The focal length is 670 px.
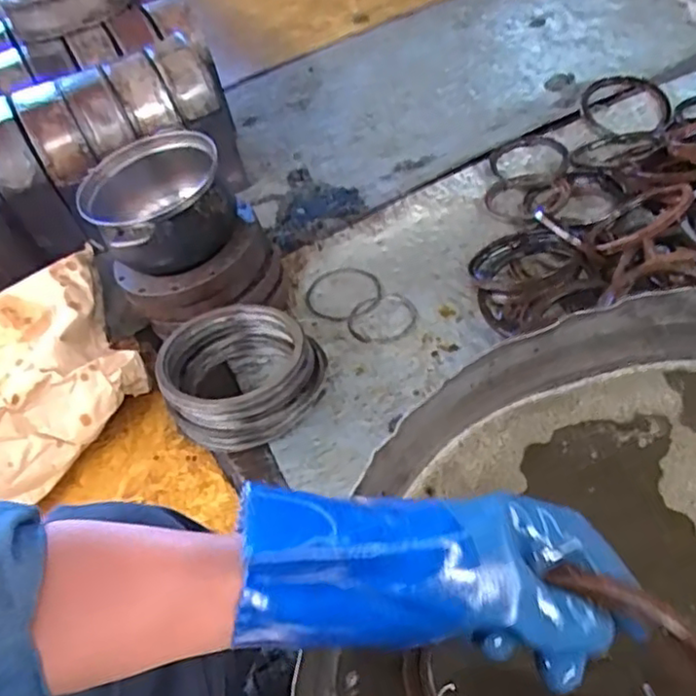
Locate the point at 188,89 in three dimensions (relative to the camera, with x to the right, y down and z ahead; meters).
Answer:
(-0.301, -0.489, 1.304)

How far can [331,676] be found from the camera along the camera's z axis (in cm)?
45.4

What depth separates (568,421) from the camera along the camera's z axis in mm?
566

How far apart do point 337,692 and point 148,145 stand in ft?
2.845

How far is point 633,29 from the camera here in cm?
172.0

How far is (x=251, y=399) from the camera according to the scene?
0.876 meters

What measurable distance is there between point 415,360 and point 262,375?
0.238 metres

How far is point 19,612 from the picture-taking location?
0.995ft

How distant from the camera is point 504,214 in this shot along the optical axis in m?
1.223

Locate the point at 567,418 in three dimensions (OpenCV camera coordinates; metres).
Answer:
(0.191, 0.061, 0.566)

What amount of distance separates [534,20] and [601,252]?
1.072 metres

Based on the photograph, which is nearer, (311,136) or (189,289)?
(189,289)

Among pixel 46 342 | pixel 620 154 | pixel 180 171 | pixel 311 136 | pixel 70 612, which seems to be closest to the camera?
pixel 70 612

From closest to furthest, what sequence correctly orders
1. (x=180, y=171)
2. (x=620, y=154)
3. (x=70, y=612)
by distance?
(x=70, y=612), (x=180, y=171), (x=620, y=154)

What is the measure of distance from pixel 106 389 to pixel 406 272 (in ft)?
1.728

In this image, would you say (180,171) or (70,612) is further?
(180,171)

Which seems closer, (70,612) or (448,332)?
(70,612)

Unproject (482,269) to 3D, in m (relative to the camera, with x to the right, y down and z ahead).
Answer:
(0.223, -0.130, 1.099)

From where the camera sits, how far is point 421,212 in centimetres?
123.0

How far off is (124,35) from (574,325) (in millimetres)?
1530

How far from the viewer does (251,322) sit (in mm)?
1022

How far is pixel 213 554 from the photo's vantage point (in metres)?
0.337

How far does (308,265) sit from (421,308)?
22.4 cm
